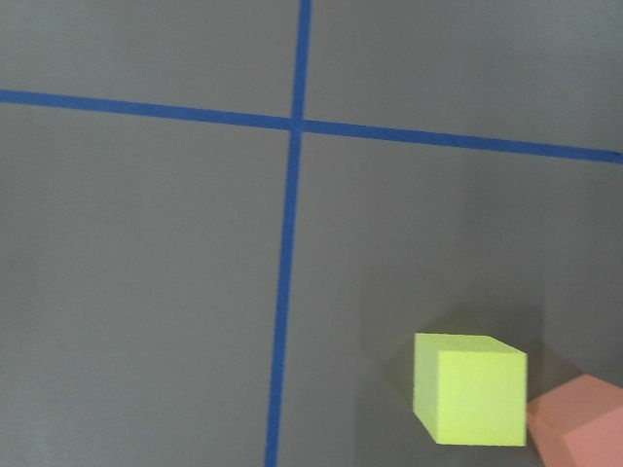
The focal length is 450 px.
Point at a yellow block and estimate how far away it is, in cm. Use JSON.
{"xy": [469, 389], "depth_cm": 29.5}
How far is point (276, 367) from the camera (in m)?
0.359
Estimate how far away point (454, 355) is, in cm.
29.9
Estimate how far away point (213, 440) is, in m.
0.358
